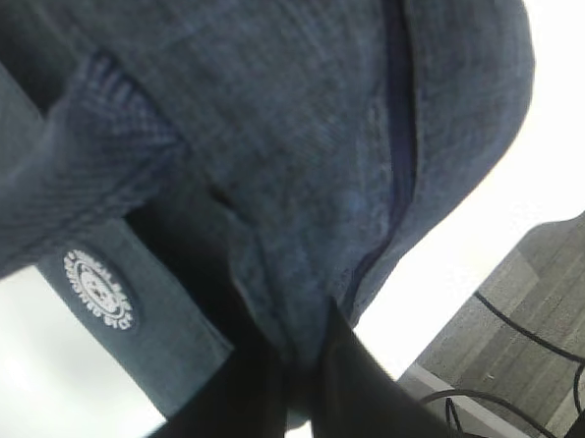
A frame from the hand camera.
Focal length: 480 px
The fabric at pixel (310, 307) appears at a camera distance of 9.3 cm.
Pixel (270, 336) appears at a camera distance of 9.4 cm.
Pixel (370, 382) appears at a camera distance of 8.1 cm.
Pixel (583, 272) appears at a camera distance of 132.7 cm.
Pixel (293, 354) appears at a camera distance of 9.0 cm.
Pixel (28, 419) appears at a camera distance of 23.3 cm.
